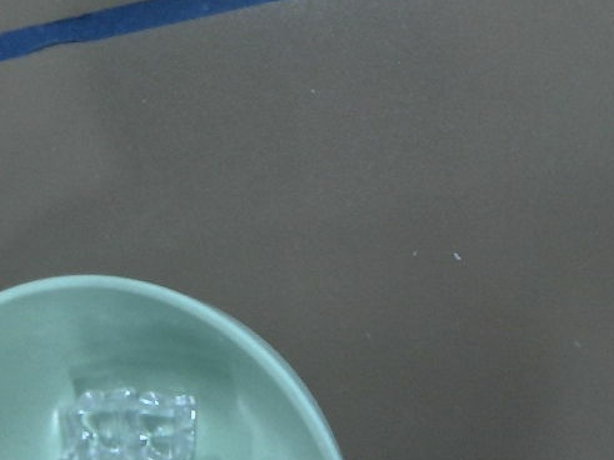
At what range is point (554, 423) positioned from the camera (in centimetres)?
19.3

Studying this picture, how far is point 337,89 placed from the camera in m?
0.19

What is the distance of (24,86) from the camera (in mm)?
203

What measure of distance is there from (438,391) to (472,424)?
0.050ft

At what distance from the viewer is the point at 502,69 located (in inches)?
7.47

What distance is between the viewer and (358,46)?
19.3 cm

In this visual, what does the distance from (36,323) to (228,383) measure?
0.06m

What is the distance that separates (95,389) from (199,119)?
0.10 m

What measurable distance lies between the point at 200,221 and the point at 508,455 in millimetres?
129

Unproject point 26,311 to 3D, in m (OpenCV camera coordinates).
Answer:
(-0.089, 0.026, 0.183)

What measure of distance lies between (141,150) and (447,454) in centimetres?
14.6

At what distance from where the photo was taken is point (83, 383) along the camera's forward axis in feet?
0.61

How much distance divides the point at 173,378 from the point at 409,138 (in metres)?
0.11

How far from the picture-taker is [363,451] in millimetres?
198

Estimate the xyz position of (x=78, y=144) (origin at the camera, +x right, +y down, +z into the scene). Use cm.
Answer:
(-8.0, -3.0, 20.2)

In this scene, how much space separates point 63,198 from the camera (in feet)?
0.67

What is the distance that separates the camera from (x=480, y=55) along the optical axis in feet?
0.62

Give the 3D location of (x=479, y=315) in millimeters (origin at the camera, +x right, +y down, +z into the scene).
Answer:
(57, 28, 193)
